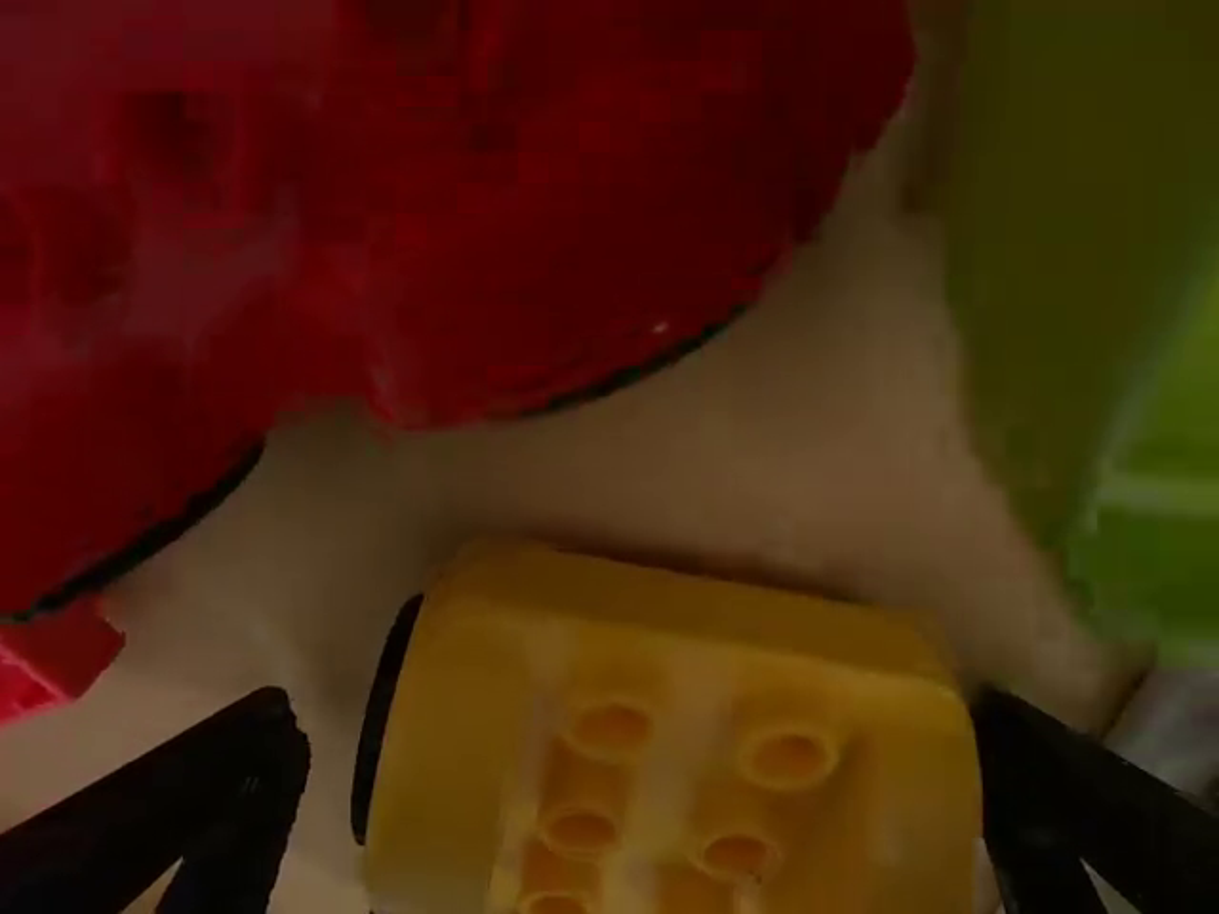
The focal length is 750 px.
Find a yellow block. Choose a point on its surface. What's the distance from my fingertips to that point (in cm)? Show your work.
Where the fingertips would meet: pixel (629, 734), depth: about 9.5 cm
Yellow block: pixel (677, 762), depth: about 7.1 cm
Forward = object depth - fingertip depth = 7.1 - 9.5 = -2.4 cm
Right of the fingertips: about 0.4 cm
Down from the fingertips: about -0.6 cm
Straight-line distance = sqrt(forward^2 + right^2 + down^2) = sqrt((-2.4)^2 + 0.4^2 + (-0.6)^2) = 2.5 cm
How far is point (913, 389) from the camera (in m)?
0.073
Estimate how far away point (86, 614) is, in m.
0.085
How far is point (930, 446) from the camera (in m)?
0.077
